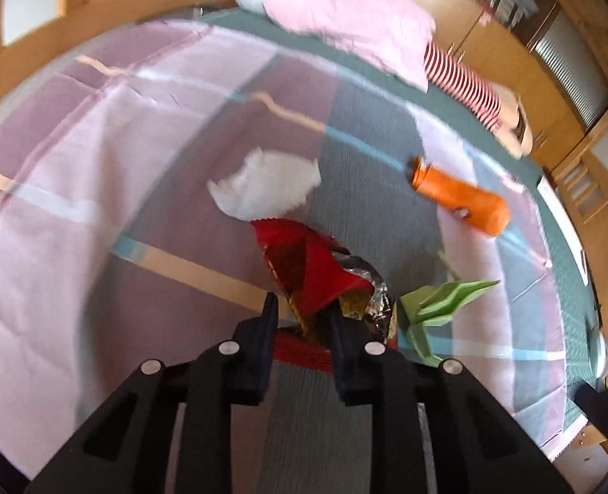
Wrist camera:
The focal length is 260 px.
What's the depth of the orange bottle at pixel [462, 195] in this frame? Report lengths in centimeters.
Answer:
roughly 25.9 cm
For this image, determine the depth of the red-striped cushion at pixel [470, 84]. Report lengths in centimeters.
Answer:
roughly 64.4 cm
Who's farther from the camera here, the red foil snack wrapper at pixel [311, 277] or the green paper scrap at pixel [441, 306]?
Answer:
the green paper scrap
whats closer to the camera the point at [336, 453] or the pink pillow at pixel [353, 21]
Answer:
the point at [336, 453]
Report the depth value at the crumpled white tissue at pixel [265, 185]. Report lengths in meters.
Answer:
roughly 0.156 m
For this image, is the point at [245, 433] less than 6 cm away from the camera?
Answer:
nope
